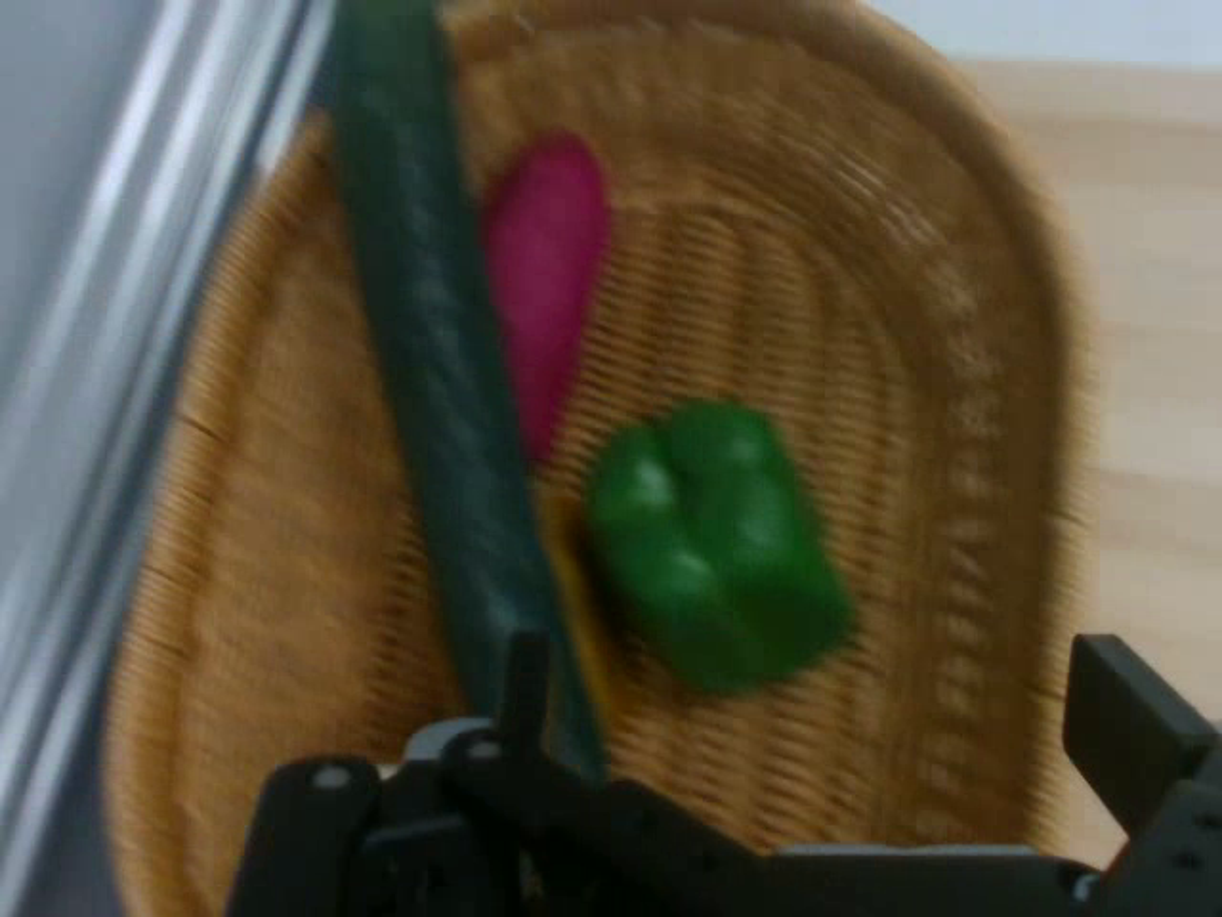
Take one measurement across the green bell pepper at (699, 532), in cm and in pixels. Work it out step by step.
Actual size: about 8.7 cm
Edges: (650, 421), (766, 683)
Size in pixels = sqrt((766 - 650)^2 + (683 - 421)^2) = 287 px
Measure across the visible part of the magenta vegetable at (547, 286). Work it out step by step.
Actual size: about 10.8 cm
Edges: (547, 136), (547, 459)
Size in pixels = 459 - 136 = 323 px
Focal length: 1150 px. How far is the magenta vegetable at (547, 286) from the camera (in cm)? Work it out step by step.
Depth = focal length * actual size / size in pixels = 1150 * 10.8 / 323 = 38.5 cm
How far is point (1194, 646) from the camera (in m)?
0.351
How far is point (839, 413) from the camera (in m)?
0.382
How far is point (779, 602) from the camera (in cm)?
32.3
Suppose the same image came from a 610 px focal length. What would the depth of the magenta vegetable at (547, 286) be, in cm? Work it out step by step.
Depth = focal length * actual size / size in pixels = 610 * 10.8 / 323 = 20.4 cm
